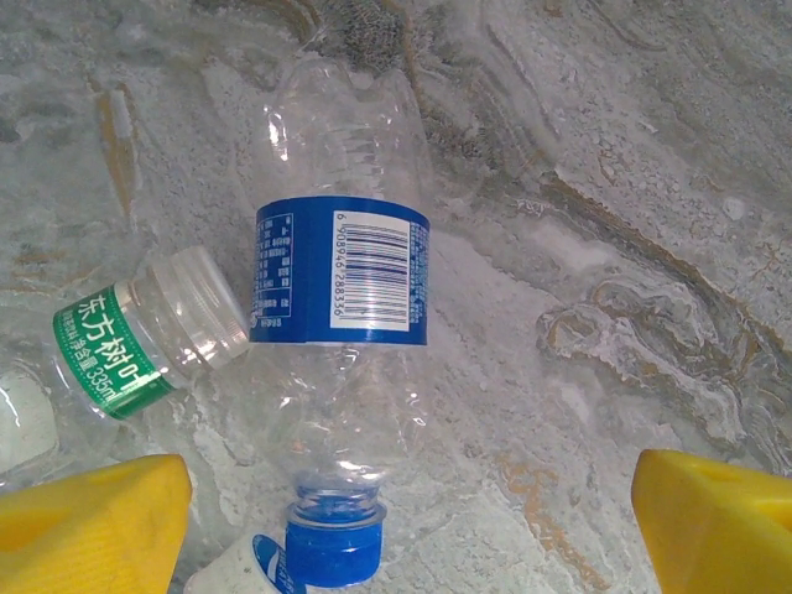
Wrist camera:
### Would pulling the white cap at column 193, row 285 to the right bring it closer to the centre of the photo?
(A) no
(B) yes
(B) yes

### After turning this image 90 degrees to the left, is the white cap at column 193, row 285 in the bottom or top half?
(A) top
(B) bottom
(B) bottom

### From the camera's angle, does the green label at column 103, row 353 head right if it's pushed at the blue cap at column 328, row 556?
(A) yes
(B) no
(A) yes

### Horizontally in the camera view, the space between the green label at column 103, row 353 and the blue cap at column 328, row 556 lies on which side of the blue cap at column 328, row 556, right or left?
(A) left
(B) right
(A) left

